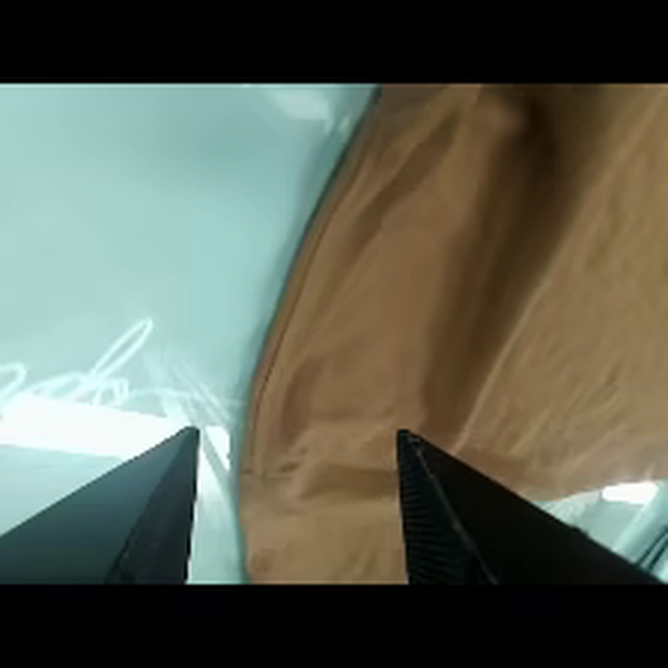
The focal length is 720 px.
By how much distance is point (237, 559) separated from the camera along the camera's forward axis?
0.339 m

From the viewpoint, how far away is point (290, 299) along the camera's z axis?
27.0 centimetres

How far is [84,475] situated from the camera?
25.8 cm

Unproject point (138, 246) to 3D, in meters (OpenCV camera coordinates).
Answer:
(-0.054, -0.031, 0.223)

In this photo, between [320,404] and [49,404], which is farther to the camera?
[320,404]

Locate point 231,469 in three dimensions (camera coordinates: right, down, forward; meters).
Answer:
(-0.034, 0.052, 0.301)

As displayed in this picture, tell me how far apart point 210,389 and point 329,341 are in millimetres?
55

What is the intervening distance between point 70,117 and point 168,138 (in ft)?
0.096

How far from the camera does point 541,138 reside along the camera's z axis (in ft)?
1.005

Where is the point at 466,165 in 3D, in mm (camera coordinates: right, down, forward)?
(62, -73, 288)

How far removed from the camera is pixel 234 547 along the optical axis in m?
0.333

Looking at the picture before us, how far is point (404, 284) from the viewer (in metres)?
0.306

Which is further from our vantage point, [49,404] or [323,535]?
[323,535]

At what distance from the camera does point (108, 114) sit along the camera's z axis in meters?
0.197

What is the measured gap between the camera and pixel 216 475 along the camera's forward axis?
29.8cm

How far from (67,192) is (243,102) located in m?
0.060

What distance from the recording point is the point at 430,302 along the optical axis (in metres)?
0.325

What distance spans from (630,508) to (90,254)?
0.569 metres

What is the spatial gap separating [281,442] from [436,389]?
0.301 ft

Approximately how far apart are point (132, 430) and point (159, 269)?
64 mm

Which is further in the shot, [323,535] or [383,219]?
[323,535]
